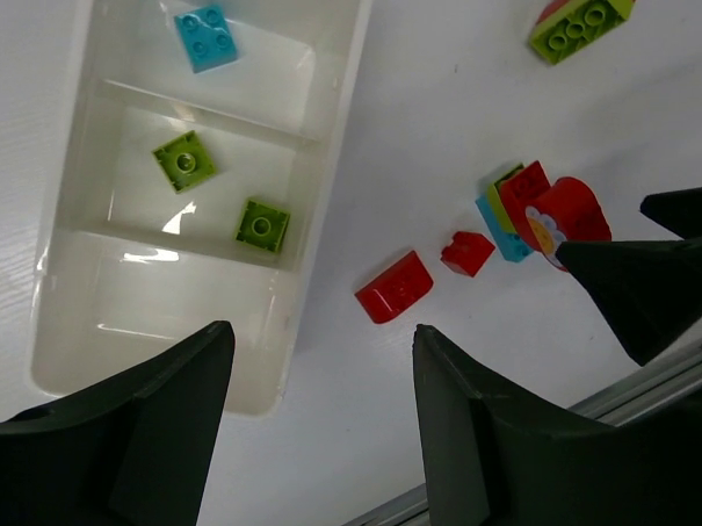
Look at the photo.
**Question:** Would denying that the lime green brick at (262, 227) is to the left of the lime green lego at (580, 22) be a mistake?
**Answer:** Yes

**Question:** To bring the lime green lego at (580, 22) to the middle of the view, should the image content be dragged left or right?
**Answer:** Left

